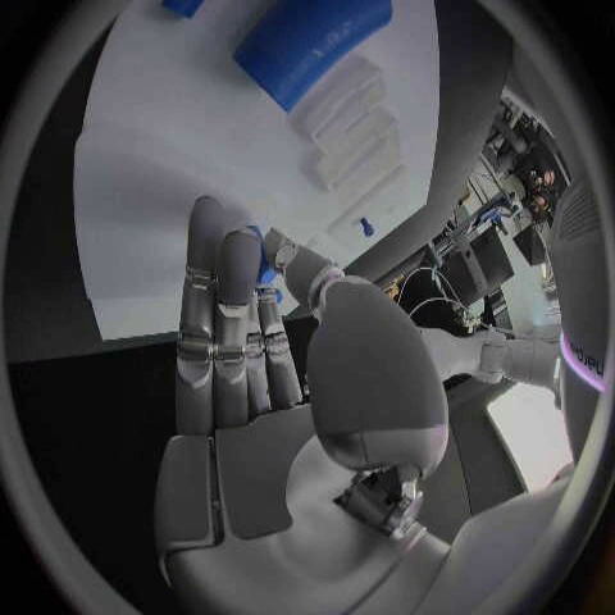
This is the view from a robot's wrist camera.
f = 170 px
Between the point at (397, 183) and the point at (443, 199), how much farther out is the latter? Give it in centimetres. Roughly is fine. 11 centimeters.
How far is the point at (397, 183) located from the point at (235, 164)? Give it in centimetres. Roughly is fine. 18 centimeters.
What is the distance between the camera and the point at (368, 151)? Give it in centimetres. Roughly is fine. 12 centimeters.
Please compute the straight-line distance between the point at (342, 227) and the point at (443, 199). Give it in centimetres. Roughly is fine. 29 centimeters.
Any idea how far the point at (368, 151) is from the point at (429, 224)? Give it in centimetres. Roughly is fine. 42 centimeters.
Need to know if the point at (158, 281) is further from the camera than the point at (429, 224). No.
